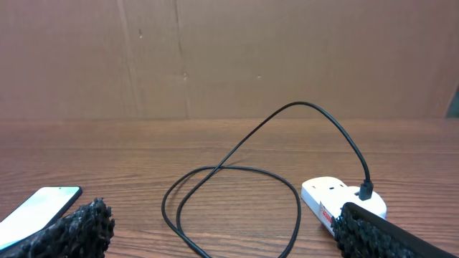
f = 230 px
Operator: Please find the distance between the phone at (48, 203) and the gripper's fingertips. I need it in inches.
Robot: 15.2 inches
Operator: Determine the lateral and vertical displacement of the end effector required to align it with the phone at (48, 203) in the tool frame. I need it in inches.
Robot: left: 10.9 inches, down: 7.2 inches
